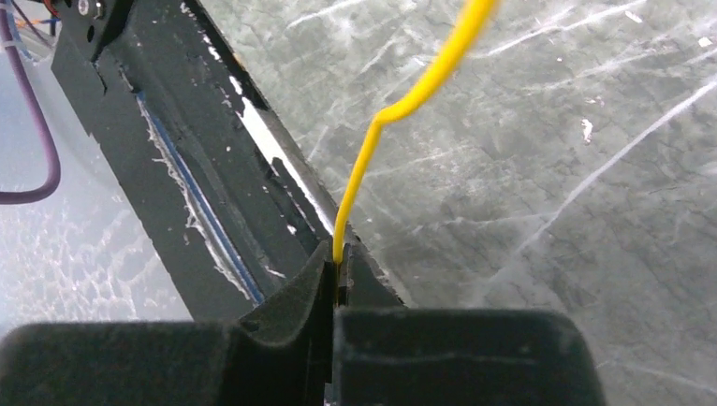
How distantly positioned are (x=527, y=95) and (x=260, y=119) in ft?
0.387

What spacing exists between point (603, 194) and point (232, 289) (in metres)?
0.171

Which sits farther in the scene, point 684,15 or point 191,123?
point 191,123

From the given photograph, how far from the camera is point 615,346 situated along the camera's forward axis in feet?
0.407

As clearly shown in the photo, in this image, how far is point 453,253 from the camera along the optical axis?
14.8cm

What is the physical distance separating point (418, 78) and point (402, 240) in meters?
0.061

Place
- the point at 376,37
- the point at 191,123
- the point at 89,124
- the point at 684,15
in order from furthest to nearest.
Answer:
1. the point at 89,124
2. the point at 191,123
3. the point at 376,37
4. the point at 684,15

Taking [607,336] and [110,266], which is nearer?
[607,336]

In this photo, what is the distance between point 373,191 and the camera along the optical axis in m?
0.163

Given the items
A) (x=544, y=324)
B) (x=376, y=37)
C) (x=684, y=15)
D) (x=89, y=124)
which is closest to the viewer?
(x=544, y=324)

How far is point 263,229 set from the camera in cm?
19.8

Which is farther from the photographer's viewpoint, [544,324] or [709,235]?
[709,235]

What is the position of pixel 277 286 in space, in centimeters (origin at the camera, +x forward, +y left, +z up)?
(19.8, 4.0, -4.1)

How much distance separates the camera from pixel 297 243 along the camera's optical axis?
0.618 feet

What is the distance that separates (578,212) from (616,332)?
38 mm

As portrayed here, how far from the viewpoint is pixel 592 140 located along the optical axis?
12.0 cm

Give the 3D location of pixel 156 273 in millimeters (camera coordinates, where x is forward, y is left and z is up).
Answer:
(250, 125, -44)

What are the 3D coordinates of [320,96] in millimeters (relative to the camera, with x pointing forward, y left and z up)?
(170, 16, 44)

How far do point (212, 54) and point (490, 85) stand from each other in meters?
0.139

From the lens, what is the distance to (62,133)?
0.292m

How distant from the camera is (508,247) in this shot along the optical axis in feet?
0.451

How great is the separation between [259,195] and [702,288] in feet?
0.553

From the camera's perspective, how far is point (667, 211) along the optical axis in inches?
4.43
